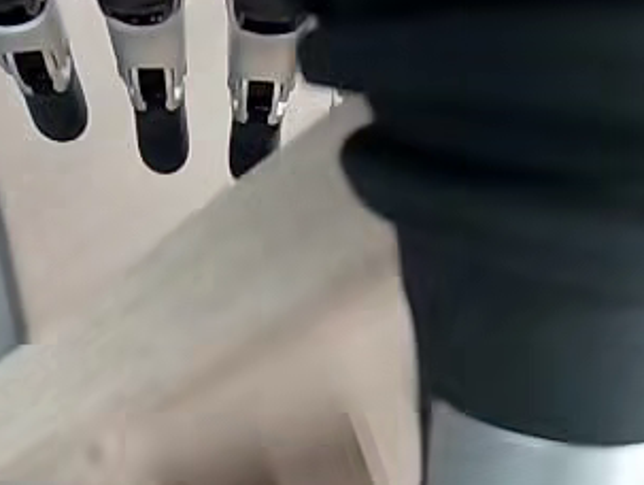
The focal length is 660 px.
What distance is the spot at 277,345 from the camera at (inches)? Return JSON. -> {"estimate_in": 5.1}
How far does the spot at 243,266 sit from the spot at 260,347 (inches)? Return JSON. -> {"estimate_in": 0.8}
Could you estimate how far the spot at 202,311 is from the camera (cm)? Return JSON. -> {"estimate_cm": 13.1}
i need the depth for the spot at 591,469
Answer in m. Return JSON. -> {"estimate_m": 0.067}
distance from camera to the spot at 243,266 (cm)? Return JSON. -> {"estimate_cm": 12.2}
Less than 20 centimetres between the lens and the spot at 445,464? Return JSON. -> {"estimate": true}
